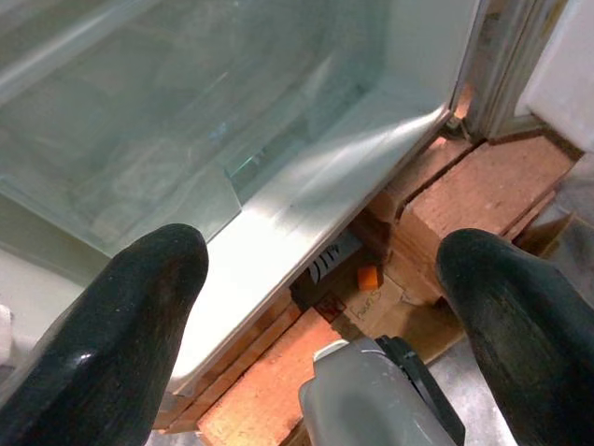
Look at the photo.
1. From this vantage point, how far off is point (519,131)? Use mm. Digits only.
412
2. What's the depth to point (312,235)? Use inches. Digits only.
14.3
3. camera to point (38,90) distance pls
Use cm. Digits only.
19.2
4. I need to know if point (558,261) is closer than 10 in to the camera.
No
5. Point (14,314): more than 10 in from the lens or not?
No
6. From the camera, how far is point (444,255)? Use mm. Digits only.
97
